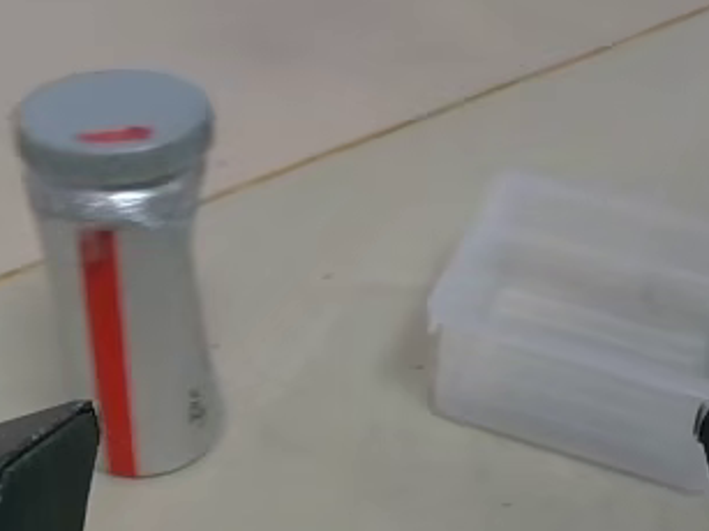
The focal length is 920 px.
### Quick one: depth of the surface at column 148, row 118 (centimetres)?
about 23.3 cm

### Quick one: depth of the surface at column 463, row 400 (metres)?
about 0.285 m

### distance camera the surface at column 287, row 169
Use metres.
about 0.421 m

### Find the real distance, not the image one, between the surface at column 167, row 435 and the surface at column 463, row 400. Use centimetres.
about 9.3 cm

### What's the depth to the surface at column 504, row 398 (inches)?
about 11.1 in

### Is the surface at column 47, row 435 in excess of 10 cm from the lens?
no

